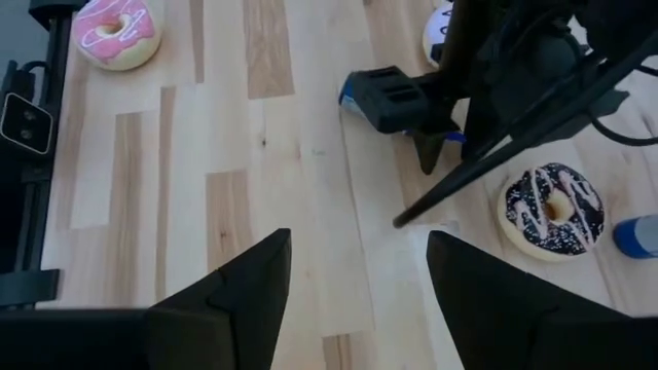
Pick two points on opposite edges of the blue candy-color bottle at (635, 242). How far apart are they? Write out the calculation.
Actual span ~ 3.3 cm
Opposite edges: (635, 219), (635, 257)
Apparent span = 257 - 219 = 38 px
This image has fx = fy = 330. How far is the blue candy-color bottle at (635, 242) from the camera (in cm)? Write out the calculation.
Distance = focal length * actual span / apparent span = 330 * 3.3 / 38 = 28.7 cm
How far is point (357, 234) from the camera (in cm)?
29.3
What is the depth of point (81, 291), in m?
0.277
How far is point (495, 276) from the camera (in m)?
0.072
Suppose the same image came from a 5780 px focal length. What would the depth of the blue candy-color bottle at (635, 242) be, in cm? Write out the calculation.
Distance = focal length * actual span / apparent span = 5780 * 3.3 / 38 = 501.9 cm
